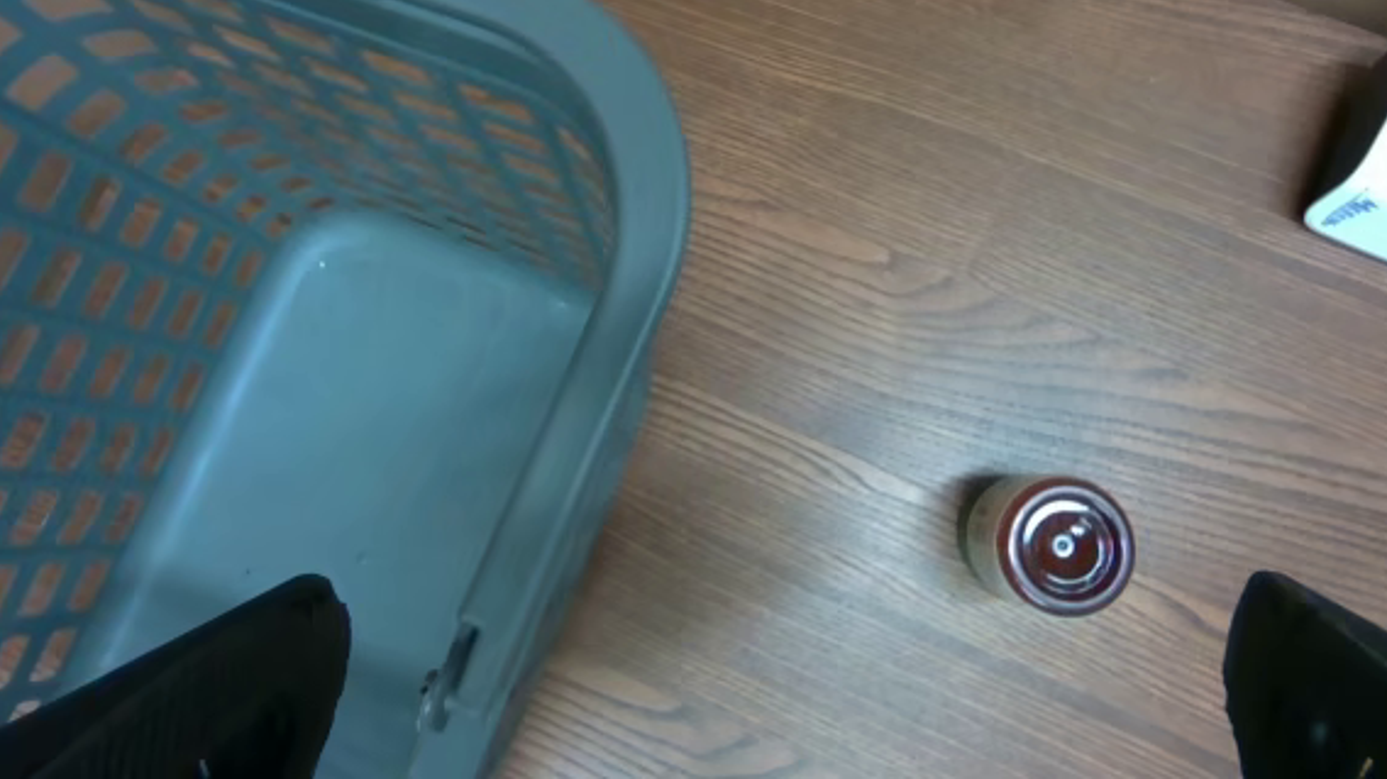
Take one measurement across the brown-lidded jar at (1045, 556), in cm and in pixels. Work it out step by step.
Real size ≈ 5.9 cm
Edges: (1029, 602), (1072, 480)
Size in pixels = √((1072 - 1029)² + (602 - 480)²) = 129 px
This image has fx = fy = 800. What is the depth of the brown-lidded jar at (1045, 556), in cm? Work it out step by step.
Depth = focal length · real size / size in pixels = 800 · 5.9 / 129 = 36.6 cm
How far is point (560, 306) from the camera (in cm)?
45.0
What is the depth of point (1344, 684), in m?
0.074
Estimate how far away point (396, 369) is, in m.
0.448
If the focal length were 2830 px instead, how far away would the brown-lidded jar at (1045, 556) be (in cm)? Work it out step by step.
Depth = focal length · real size / size in pixels = 2830 · 5.9 / 129 = 129.4 cm
